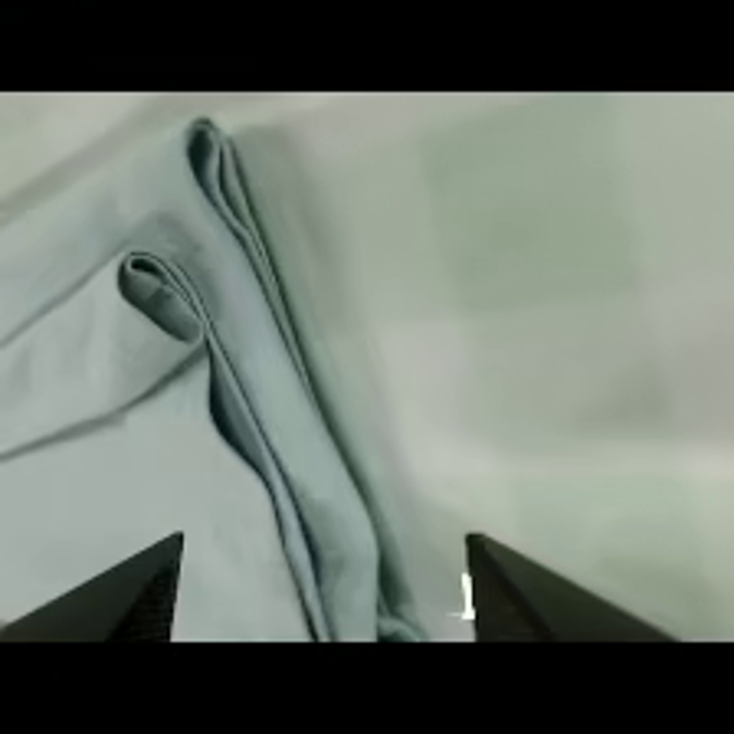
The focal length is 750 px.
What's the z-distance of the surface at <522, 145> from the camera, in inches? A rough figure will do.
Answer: Estimated at 6 inches.
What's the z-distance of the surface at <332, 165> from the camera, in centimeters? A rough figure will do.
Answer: The surface at <332, 165> sits about 19 centimeters away.
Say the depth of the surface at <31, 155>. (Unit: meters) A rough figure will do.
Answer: That's 0.25 meters.
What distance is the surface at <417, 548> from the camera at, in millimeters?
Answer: 227 millimeters or so.
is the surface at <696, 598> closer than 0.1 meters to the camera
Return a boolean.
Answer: False
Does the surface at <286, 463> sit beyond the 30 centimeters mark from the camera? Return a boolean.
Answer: False
